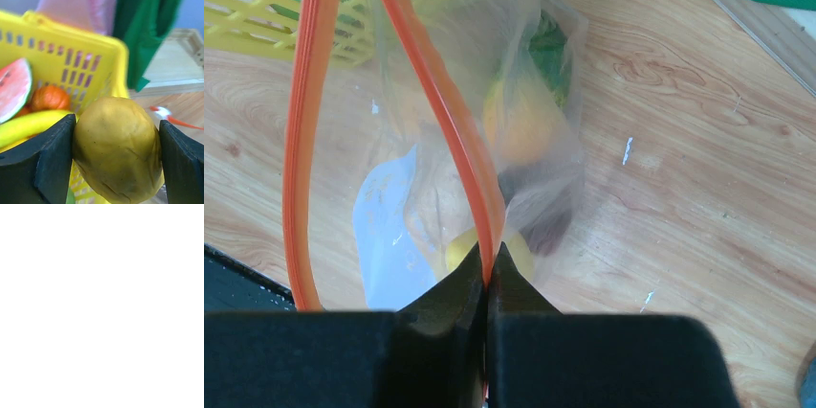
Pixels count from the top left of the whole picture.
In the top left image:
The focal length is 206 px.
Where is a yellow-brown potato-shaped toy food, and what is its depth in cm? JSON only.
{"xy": [117, 143], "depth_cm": 11.3}
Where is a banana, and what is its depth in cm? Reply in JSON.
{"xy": [22, 129], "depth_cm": 32.9}
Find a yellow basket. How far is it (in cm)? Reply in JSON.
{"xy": [101, 56], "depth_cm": 34.1}
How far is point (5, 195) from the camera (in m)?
0.06
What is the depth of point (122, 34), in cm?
38.7
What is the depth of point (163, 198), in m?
0.46
